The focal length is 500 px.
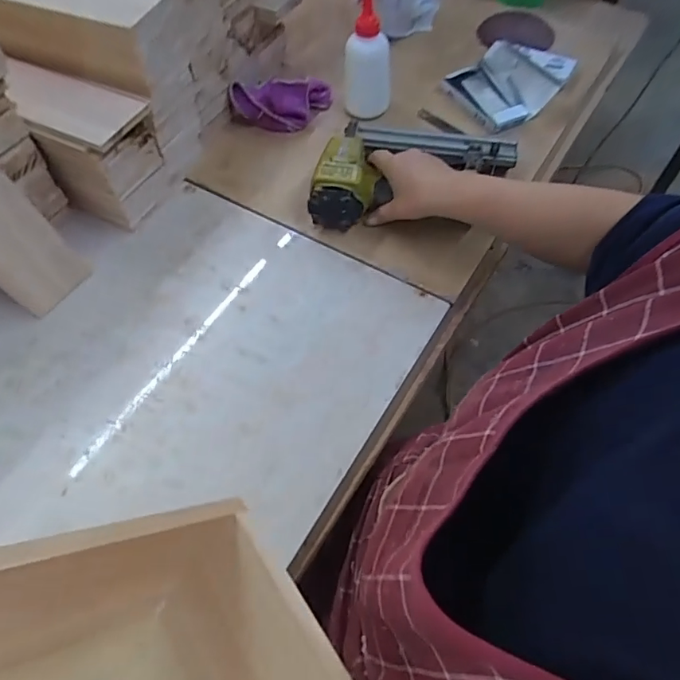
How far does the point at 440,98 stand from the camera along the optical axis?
694 millimetres

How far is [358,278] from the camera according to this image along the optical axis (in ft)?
1.805

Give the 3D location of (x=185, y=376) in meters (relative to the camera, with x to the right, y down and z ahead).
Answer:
(-0.153, 0.036, 0.490)

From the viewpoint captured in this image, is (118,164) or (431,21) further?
(431,21)

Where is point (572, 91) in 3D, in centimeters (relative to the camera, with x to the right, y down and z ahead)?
(31.8, -34.1, 68.0)

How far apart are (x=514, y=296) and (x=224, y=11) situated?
0.764 meters

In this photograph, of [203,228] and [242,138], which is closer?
[203,228]

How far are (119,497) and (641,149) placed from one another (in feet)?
5.488

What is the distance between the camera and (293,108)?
25.69 inches

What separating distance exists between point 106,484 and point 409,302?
1.113ft

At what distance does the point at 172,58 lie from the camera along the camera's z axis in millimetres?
544

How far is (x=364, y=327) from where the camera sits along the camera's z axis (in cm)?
52.1

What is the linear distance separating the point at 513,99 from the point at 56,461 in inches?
26.62

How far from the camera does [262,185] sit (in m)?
0.647

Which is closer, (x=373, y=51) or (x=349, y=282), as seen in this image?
(x=349, y=282)

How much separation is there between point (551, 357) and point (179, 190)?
50.4 cm

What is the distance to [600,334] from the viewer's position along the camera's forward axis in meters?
0.263

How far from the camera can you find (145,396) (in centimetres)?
47.5

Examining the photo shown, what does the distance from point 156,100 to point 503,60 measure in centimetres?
47.2

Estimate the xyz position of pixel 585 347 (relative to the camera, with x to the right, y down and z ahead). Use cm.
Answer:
(13.2, 0.4, 26.6)

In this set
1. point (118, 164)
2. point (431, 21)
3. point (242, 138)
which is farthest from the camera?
point (431, 21)

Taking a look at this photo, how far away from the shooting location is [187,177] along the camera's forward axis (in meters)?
0.621

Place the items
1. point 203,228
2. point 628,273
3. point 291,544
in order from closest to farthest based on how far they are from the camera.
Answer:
point 628,273 < point 291,544 < point 203,228
